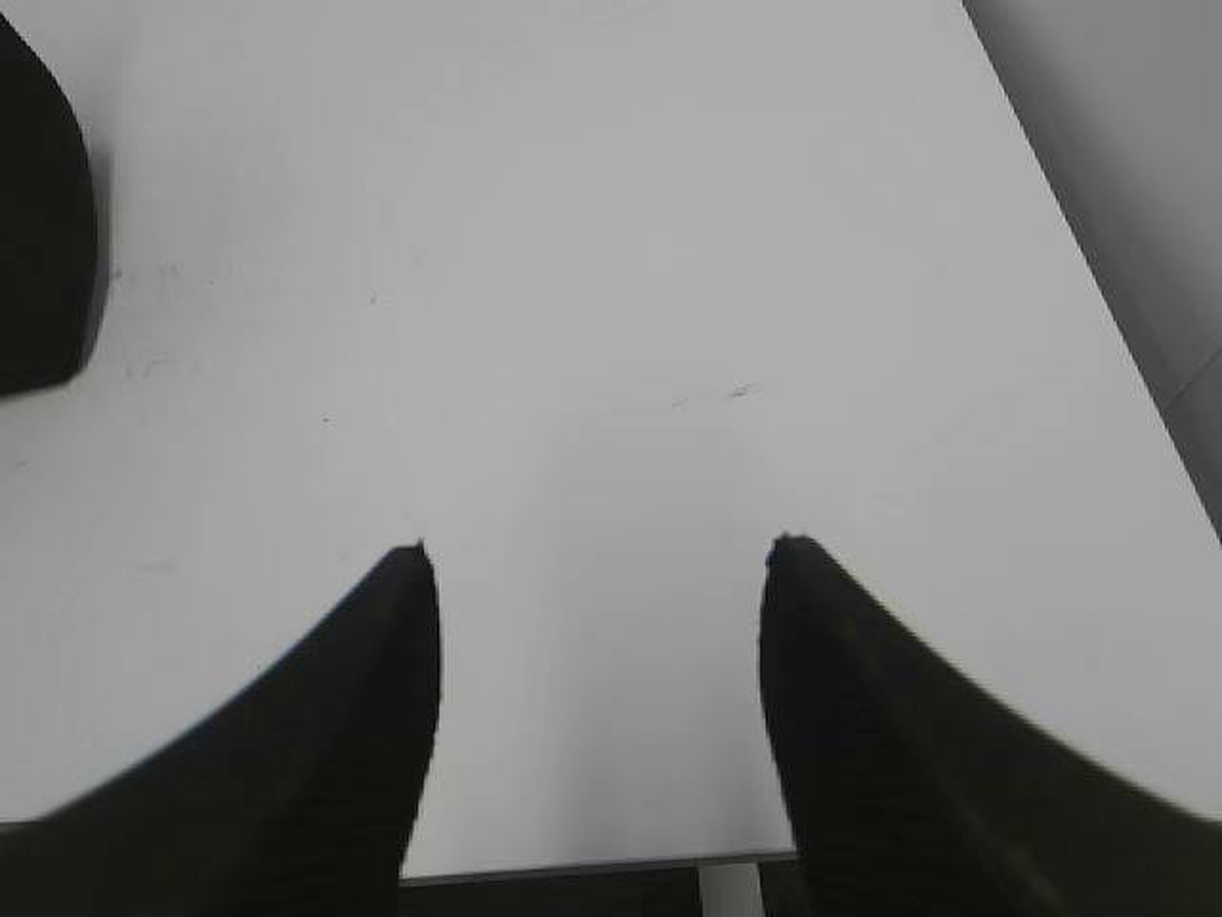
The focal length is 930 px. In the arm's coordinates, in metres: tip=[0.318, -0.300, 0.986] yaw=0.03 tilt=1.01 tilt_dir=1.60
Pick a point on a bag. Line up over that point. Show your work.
Bag: pixel (39, 230)
Spot straight below the gripper: (598, 874)
Offset right in the image ≈ -0.216 m
Offset up in the image ≈ 0.228 m
Image right, in the arm's axes = (cos(yaw), sin(yaw)) = (cos(0.03), sin(0.03)) = (1.000, 0.030)
Image up, in the arm's axes = (-sin(yaw), cos(yaw)) = (-0.030, 1.000)
Move = offset right * image right + offset up * image up = -0.216 * (1.000, 0.030) + 0.228 * (-0.030, 1.000) = (-0.223, 0.222) m
New position = tip + move = (0.318, -0.300) + (-0.223, 0.222) = (0.095, -0.078) m
Distance to move = sqrt((-0.223)^2 + 0.222^2) = 0.315 m
Lined up to begin with (within 0.02 m)? 0.315 >= 0.02, so no
